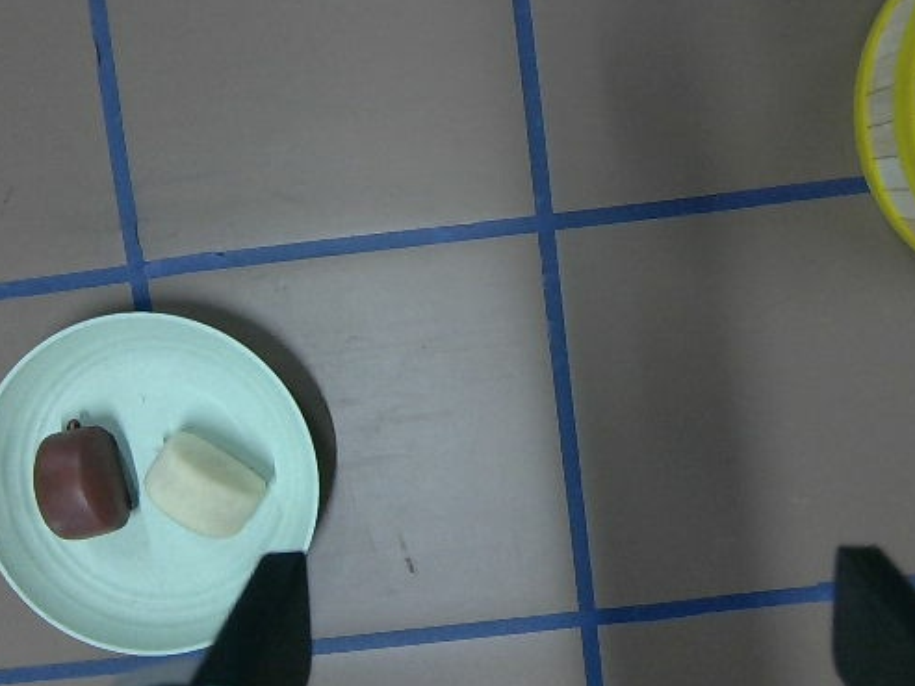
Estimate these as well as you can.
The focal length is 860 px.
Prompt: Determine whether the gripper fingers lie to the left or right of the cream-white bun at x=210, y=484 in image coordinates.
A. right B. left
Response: A. right

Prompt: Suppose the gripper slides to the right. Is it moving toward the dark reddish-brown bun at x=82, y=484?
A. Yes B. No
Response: B. No

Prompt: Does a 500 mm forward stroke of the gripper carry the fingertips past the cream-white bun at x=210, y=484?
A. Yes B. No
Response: A. Yes

